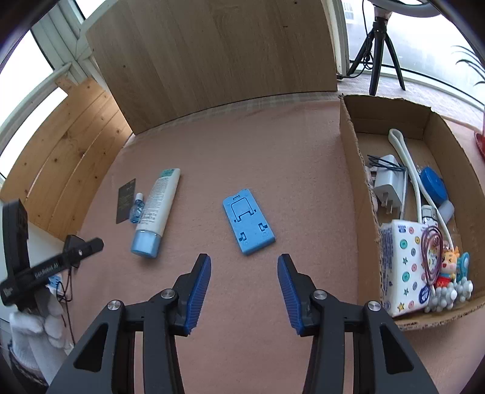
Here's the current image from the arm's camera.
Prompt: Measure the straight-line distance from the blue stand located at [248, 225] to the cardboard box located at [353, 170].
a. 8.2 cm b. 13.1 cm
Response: b

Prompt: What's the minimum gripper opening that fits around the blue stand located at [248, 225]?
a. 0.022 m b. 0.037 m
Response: b

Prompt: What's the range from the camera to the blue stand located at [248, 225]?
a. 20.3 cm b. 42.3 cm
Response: a

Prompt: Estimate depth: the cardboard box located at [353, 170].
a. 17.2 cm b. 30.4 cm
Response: a

